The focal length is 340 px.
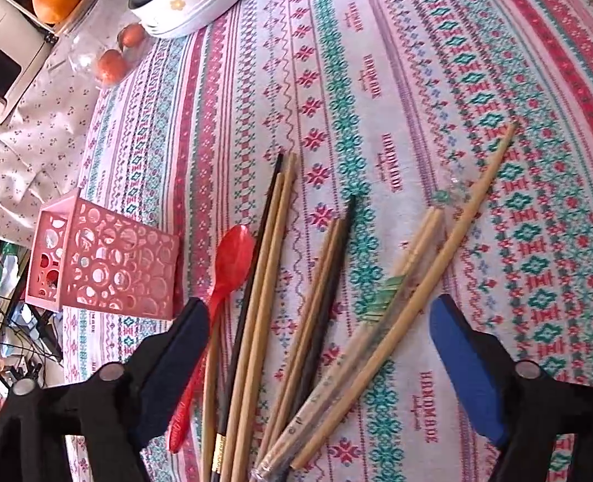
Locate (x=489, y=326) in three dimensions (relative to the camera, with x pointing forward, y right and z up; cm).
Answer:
(14.8, 9.6, -4.5)

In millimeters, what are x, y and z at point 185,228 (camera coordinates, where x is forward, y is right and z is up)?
(265, -90, 9)

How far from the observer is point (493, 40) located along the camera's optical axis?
0.18m

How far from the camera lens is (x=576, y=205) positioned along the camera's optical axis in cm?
13.6

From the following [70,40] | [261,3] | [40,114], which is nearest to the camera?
[261,3]

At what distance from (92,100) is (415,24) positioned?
594 mm

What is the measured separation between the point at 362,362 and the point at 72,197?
199mm

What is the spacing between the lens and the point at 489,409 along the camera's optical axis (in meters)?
0.07

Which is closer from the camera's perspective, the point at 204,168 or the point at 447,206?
the point at 447,206

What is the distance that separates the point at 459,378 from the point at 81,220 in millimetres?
212

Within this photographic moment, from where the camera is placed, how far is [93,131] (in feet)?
1.29

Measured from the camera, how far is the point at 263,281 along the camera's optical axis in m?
0.21

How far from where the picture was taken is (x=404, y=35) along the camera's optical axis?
0.21 meters

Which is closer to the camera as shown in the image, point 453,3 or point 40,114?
point 453,3

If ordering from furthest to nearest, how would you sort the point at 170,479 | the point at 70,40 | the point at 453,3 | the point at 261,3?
the point at 70,40, the point at 261,3, the point at 170,479, the point at 453,3

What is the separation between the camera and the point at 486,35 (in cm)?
17.9

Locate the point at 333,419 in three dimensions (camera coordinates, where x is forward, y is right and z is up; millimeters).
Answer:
(170, 19, -99)

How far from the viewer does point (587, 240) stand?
12.9cm

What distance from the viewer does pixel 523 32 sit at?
0.542 feet

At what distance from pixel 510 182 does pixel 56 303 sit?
26.6 centimetres

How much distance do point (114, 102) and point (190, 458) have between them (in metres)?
0.42

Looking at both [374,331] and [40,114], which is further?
[40,114]

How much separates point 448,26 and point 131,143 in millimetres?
329
